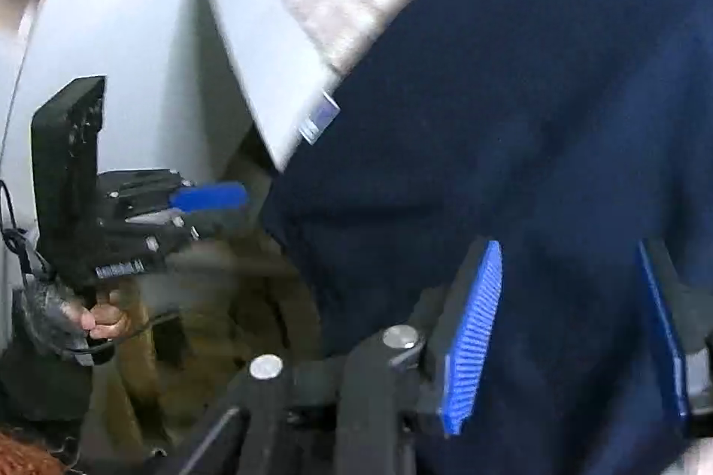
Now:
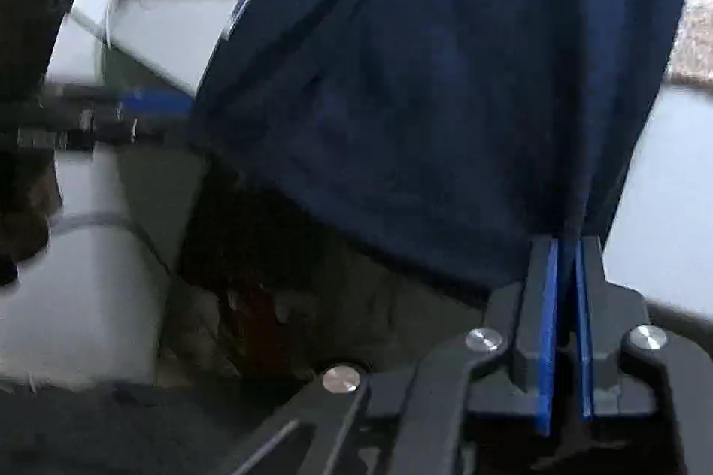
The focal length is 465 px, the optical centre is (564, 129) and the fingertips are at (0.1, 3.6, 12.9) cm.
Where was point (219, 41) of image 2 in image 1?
[300, 137]
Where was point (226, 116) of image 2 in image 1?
[304, 243]
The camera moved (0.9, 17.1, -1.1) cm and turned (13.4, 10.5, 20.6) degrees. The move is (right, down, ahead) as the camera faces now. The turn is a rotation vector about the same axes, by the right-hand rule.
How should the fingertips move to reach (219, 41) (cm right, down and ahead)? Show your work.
In image 1: (300, 137)
Lens distortion: too large to triangulate
Depth ~ 22.4 cm
Right of the camera ~ -21.3 cm
Down from the camera ~ -5.4 cm
Offset = (right, down, depth) - fingertips = (-21.3, -5.4, 22.4) - (0.1, 3.6, 12.9) = (-21.4, -9.0, 9.5) cm
Would the fingertips close on that exact spot? no
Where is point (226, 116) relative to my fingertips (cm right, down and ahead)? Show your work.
In image 1: (304, 243)
Lens distortion: too large to triangulate
Depth ~ 19.1 cm
Right of the camera ~ -17.3 cm
Down from the camera ~ -0.7 cm
Offset = (right, down, depth) - fingertips = (-17.3, -0.7, 19.1) - (0.1, 3.6, 12.9) = (-17.4, -4.3, 6.2) cm
Would the fingertips close on that exact spot? no
